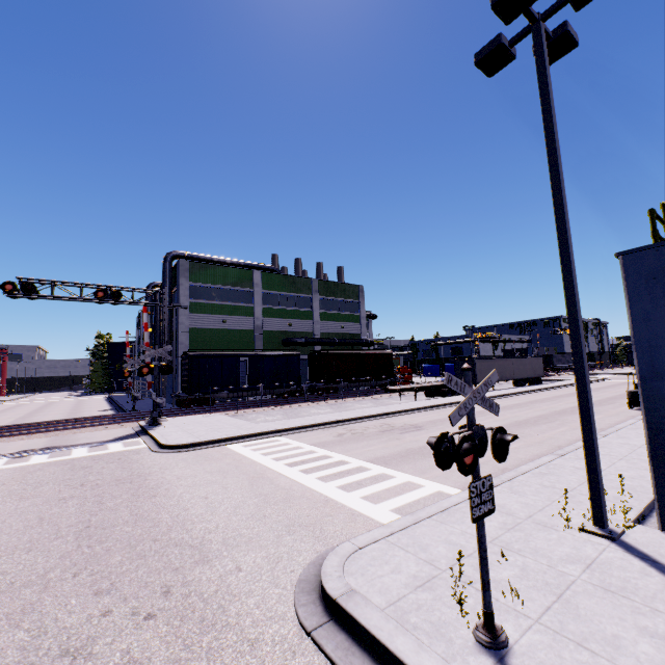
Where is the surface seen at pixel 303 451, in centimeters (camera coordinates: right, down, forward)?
(-117, 485, 1356)

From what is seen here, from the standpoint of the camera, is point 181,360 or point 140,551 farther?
point 181,360

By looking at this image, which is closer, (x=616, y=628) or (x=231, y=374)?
(x=616, y=628)

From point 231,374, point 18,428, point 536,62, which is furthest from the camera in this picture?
point 231,374

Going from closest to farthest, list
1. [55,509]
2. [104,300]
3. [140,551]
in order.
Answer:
[140,551] → [55,509] → [104,300]

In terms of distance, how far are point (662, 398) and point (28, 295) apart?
26748mm

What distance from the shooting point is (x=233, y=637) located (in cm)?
416

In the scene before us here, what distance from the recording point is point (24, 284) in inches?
734

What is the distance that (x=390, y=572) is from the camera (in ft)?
16.1

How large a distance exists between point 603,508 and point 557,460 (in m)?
4.72

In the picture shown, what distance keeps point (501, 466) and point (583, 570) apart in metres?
6.10

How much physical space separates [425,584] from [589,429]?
3930 mm

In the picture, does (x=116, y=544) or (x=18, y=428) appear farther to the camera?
(x=18, y=428)

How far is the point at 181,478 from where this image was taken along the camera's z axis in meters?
10.7

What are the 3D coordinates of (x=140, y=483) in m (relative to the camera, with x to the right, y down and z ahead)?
(-5.98, 4.72, 10.38)

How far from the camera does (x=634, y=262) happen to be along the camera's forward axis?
606cm

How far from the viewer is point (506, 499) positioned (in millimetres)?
7301

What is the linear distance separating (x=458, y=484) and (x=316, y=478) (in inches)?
161

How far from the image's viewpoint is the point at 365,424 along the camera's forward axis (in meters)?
19.4

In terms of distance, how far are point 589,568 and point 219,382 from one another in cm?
2896

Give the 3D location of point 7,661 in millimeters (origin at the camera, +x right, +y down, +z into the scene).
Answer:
(-3859, 3908, 3951)

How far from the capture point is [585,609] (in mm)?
4000

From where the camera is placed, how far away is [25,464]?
44.1 feet
